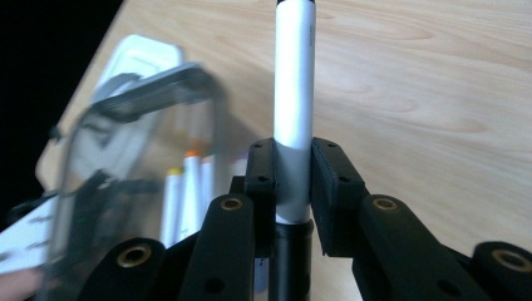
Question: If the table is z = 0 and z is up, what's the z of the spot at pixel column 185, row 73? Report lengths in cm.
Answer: around 12.6 cm

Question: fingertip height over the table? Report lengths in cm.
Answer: around 14.4 cm

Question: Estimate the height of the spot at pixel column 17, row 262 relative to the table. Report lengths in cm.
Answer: around 12.9 cm

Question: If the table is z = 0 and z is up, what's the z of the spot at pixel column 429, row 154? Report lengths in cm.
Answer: around 0.0 cm

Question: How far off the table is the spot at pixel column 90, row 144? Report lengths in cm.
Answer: around 11.4 cm

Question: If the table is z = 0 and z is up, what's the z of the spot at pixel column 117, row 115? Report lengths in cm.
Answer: around 11.2 cm

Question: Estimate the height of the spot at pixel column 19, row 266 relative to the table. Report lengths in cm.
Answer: around 12.7 cm

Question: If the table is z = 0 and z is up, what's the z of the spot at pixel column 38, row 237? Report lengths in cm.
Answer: around 12.1 cm

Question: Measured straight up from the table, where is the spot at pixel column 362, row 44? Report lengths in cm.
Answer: around 0.0 cm

